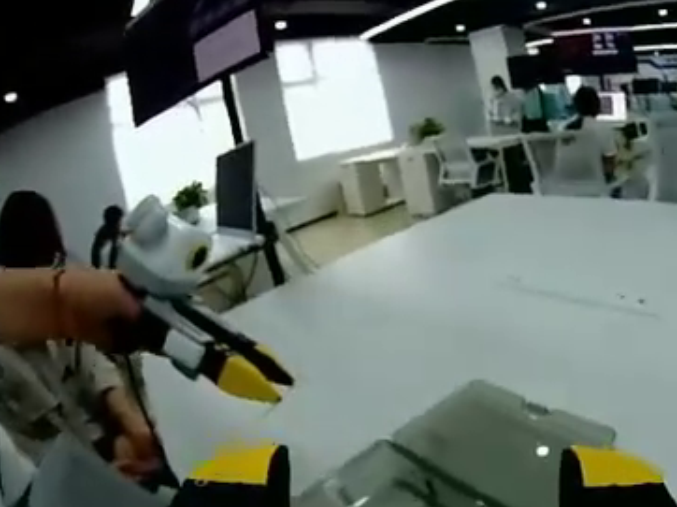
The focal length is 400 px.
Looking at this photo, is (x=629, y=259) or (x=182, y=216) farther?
(x=182, y=216)

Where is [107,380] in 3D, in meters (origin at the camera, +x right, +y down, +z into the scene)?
(-0.606, 0.301, 0.851)

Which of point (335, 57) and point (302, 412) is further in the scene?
point (335, 57)

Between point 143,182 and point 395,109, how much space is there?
370.7 centimetres

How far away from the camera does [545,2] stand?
4.206 meters

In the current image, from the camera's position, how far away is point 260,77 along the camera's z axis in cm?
487.3

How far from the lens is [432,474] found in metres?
0.266

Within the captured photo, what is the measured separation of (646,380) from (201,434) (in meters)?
0.530

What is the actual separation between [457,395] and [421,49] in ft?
21.412

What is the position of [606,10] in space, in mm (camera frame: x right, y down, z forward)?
(3620, -3703, 3987)

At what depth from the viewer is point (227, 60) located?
32.53 inches

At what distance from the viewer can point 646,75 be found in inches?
178.19

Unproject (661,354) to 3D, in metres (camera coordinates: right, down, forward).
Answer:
(0.355, 0.113, 0.325)

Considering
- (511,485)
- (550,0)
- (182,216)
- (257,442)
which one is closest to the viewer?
(511,485)

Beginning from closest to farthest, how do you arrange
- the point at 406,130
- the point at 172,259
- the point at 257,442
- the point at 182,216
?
the point at 172,259, the point at 257,442, the point at 182,216, the point at 406,130

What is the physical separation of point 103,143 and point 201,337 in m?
4.989

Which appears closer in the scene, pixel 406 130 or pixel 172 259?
pixel 172 259

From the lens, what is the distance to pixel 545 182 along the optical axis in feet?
6.636

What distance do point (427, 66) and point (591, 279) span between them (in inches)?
243.72

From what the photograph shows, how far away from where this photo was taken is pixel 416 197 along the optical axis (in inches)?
163.92

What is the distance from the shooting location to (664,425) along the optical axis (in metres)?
0.241

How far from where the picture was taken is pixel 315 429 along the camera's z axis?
0.414 meters

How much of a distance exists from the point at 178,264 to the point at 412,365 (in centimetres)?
31.2
